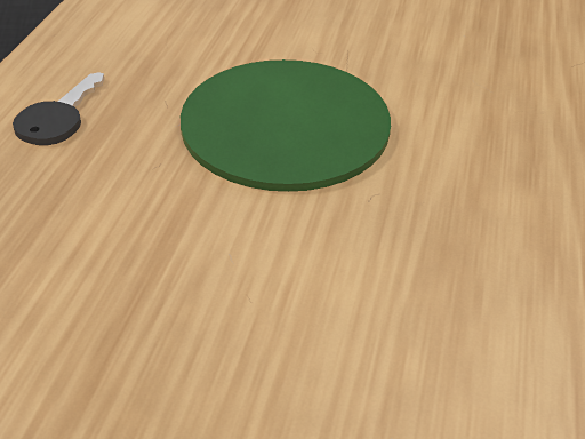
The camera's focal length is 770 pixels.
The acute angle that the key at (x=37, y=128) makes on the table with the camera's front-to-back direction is 23 deg.
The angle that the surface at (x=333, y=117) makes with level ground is 0 deg.
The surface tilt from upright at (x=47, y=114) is 90 deg.
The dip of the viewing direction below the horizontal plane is 43 deg.
